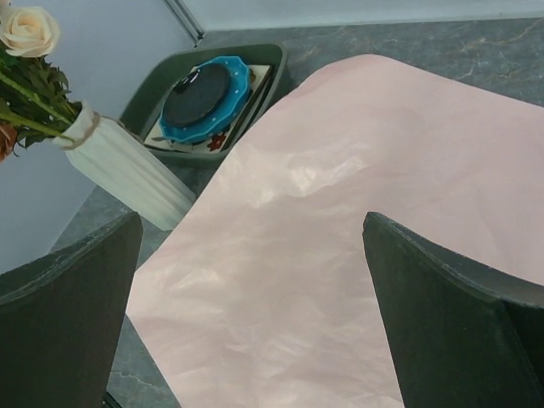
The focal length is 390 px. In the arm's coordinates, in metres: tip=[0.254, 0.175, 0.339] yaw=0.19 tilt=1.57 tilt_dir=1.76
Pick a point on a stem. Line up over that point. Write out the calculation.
Stem: at (18, 121)
Spot straight below the gripper: (410, 384)
Offset right in the image ≈ -0.305 m
Offset up in the image ≈ 0.237 m
Image right, in the arm's axes = (cos(yaw), sin(yaw)) = (cos(0.19), sin(0.19)) = (0.982, 0.189)
Image up, in the arm's axes = (-sin(yaw), cos(yaw)) = (-0.189, 0.982)
Move = offset right × image right + offset up × image up = -0.305 × (0.982, 0.189) + 0.237 × (-0.189, 0.982) = (-0.344, 0.175) m
Goal = tip + move = (0.254, 0.175) + (-0.344, 0.175) = (-0.090, 0.350) m
Distance to move = √((-0.344)² + 0.175²) = 0.386 m
Already lined up (within 0.02 m)? 0.386 ≥ 0.02, so no
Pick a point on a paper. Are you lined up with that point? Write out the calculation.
Paper: at (252, 310)
Spot straight below the gripper: (410, 384)
Offset right in the image ≈ -0.167 m
Offset up in the image ≈ 0.100 m
Image right, in the arm's axes = (cos(yaw), sin(yaw)) = (cos(0.19), sin(0.19)) = (0.982, 0.189)
Image up, in the arm's axes = (-sin(yaw), cos(yaw)) = (-0.189, 0.982)
Move = offset right × image right + offset up × image up = -0.167 × (0.982, 0.189) + 0.100 × (-0.189, 0.982) = (-0.183, 0.067) m
Goal = tip + move = (0.254, 0.175) + (-0.183, 0.067) = (0.071, 0.242) m
Distance to move = √((-0.183)² + 0.067²) = 0.195 m
Lined up (within 0.02 m)? 0.195 ≥ 0.02, so no
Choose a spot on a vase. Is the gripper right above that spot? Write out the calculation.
Vase: at (103, 151)
Spot straight below the gripper: (410, 384)
Offset right in the image ≈ -0.283 m
Offset up in the image ≈ 0.262 m
Image right, in the arm's axes = (cos(yaw), sin(yaw)) = (cos(0.19), sin(0.19)) = (0.982, 0.189)
Image up, in the arm's axes = (-sin(yaw), cos(yaw)) = (-0.189, 0.982)
Move = offset right × image right + offset up × image up = -0.283 × (0.982, 0.189) + 0.262 × (-0.189, 0.982) = (-0.327, 0.204) m
Goal = tip + move = (0.254, 0.175) + (-0.327, 0.204) = (-0.073, 0.379) m
Distance to move = √((-0.327)² + 0.204²) = 0.385 m
Lined up (within 0.02 m)? 0.385 ≥ 0.02, so no
